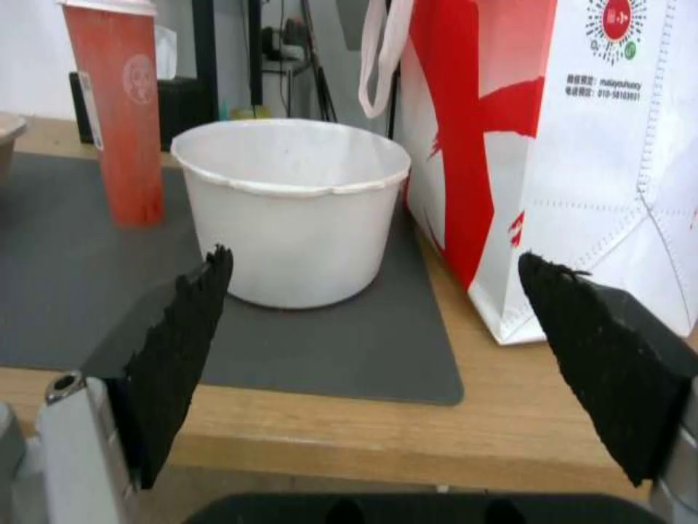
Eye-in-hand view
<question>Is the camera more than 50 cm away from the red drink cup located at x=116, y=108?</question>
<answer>no</answer>
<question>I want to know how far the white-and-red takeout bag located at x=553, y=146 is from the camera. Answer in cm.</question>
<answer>Around 24 cm.</answer>
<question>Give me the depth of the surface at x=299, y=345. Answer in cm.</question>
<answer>The depth is 29 cm.</answer>
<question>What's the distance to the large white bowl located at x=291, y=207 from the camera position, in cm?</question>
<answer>About 27 cm.</answer>
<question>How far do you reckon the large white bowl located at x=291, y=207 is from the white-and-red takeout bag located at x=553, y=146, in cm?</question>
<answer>Straight line: 19 cm.</answer>
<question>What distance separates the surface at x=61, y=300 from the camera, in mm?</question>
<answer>Looks like 325 mm.</answer>
